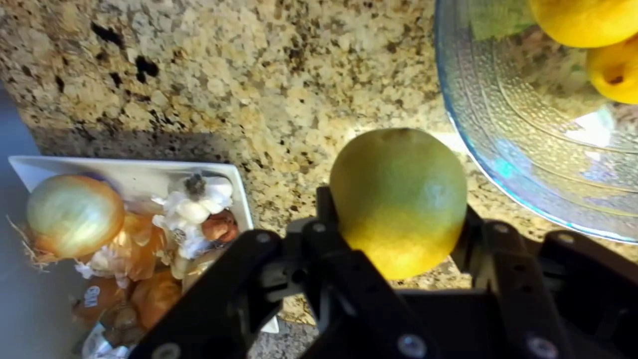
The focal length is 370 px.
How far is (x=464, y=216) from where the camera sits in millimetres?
141

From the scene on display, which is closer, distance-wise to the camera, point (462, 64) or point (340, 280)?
point (340, 280)

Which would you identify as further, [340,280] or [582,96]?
[582,96]

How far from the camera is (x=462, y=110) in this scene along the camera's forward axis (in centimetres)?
20.6

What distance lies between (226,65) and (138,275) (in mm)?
294

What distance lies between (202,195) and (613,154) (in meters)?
0.348

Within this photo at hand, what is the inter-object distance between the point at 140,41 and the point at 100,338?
0.343 metres

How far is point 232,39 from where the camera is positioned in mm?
310

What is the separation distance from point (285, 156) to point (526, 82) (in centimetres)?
21.8

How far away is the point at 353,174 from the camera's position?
0.136 meters

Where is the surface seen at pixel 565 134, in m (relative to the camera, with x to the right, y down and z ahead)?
(0.196, -0.037, 0.293)

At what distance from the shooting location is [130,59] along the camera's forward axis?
34.0 cm

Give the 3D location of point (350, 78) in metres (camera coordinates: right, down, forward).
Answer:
(0.024, -0.087, 0.309)

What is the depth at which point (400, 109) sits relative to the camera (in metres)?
0.316

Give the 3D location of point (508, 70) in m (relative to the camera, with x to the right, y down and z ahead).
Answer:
(0.142, -0.084, 0.277)

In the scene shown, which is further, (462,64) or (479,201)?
(479,201)

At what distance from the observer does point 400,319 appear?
0.076 meters

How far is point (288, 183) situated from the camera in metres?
0.386

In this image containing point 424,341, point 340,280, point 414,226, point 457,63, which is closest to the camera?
point 424,341

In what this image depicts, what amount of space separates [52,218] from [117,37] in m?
0.185

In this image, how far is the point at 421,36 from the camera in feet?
0.915

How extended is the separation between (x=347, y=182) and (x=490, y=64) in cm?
15.7

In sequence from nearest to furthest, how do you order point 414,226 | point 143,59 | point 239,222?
1. point 414,226
2. point 143,59
3. point 239,222
